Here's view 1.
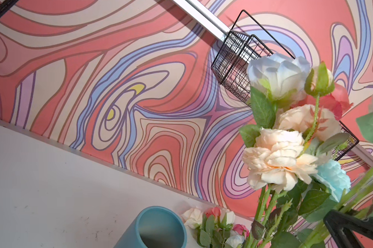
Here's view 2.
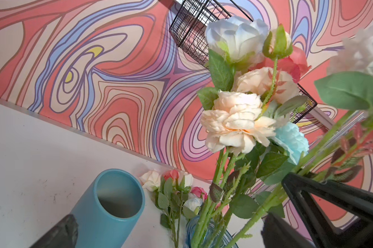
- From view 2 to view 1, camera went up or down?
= up
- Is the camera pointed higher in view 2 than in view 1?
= no
